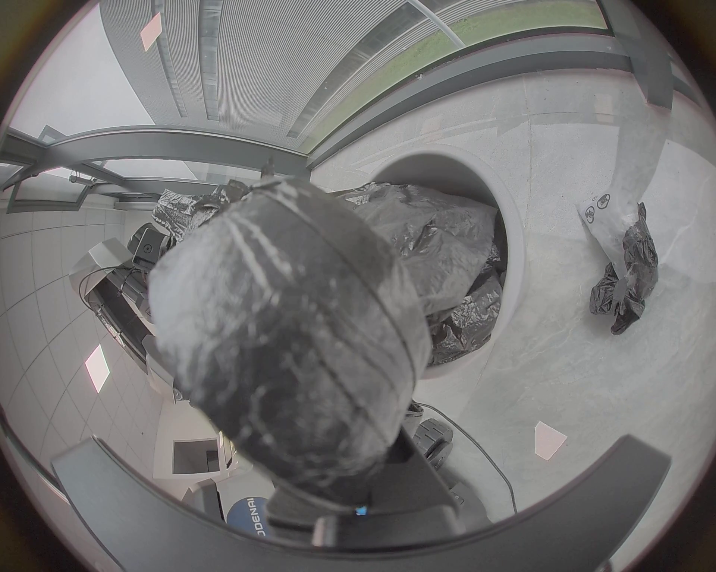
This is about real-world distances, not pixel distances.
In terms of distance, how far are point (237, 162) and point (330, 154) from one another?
0.532 metres

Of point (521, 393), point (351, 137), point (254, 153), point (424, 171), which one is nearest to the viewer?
point (424, 171)

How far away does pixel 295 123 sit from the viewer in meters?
0.692

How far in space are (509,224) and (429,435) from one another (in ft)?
1.237

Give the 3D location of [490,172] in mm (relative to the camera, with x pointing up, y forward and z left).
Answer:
(79, 105, -91)

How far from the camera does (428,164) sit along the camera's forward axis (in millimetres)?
163

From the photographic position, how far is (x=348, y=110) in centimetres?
58.8

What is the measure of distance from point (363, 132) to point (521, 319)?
0.777 metres

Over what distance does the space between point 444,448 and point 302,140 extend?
1320 millimetres

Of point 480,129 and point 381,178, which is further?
point 480,129

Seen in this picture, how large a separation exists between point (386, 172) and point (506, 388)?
0.393m

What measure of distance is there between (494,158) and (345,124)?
0.671m

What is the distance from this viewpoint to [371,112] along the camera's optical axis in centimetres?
52.5

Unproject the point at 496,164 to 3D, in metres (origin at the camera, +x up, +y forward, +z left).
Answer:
(0.236, 0.281, -0.265)

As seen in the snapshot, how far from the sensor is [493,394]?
285 mm

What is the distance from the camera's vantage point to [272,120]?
2.188ft

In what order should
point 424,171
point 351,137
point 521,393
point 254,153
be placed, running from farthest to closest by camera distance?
point 254,153 → point 351,137 → point 521,393 → point 424,171

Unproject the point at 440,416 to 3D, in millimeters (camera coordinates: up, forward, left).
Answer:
(-294, 370, -188)

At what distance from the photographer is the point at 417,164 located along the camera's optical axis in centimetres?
17.1

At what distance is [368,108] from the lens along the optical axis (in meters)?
0.540

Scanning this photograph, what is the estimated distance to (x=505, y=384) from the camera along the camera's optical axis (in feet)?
0.886

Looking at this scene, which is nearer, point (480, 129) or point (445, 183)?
point (445, 183)

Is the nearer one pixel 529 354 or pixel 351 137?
pixel 529 354
